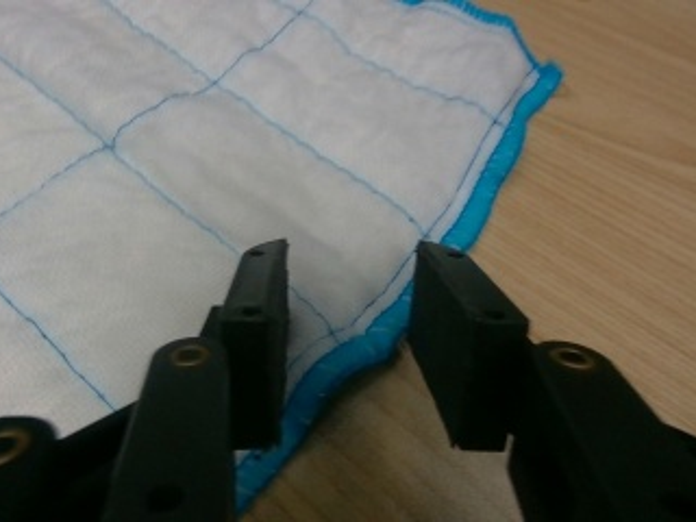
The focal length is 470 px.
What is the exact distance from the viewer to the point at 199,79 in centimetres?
15.3

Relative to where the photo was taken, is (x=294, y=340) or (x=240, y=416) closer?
(x=240, y=416)

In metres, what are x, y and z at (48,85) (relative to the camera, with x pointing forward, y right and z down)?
(0.143, -0.097, -0.057)

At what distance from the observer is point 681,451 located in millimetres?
54

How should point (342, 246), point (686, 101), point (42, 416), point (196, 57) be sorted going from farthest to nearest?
point (686, 101)
point (196, 57)
point (342, 246)
point (42, 416)

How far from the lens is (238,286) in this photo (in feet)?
0.273

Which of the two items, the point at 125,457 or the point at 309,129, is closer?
the point at 125,457

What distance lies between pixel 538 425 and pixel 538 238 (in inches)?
3.39

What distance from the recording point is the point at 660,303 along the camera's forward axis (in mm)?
136

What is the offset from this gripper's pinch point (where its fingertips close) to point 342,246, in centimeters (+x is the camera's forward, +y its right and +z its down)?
(1.6, 0.0, -1.2)

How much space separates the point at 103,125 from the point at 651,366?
0.166 metres

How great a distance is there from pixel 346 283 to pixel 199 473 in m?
0.077

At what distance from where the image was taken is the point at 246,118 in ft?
0.481

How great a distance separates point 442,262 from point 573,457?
1.65 inches

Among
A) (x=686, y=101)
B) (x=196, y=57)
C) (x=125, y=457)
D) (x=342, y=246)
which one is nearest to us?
(x=125, y=457)

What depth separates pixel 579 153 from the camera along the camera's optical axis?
161 mm

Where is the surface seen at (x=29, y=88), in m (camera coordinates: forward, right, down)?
(0.141, -0.102, -0.056)

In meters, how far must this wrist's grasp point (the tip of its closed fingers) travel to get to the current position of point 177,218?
0.051

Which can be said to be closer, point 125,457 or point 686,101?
point 125,457

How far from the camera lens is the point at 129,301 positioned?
11.2 cm

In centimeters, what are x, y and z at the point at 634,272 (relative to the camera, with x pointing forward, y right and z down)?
(13.9, 7.9, 0.3)

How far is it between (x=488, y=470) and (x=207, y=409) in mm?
73

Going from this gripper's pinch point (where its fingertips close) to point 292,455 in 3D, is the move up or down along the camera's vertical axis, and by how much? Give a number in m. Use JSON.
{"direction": "down", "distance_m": 0.033}

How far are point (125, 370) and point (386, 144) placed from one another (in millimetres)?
97

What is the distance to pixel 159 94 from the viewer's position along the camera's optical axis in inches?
5.77

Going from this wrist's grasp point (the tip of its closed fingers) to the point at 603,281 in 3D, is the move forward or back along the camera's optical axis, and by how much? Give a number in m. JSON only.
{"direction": "forward", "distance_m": 0.024}

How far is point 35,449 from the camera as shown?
0.178ft
